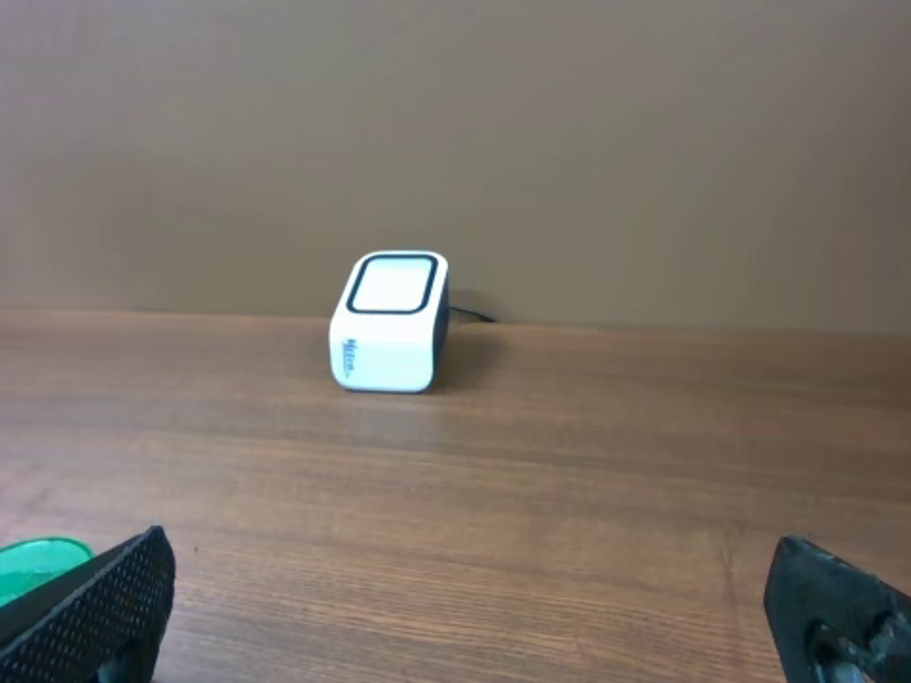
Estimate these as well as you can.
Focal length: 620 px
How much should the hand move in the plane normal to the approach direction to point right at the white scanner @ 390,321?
0.070 m left, 0.128 m down
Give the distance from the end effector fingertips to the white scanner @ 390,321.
0.427 m
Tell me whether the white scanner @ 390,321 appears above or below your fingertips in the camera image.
above
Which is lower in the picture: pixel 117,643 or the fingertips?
pixel 117,643
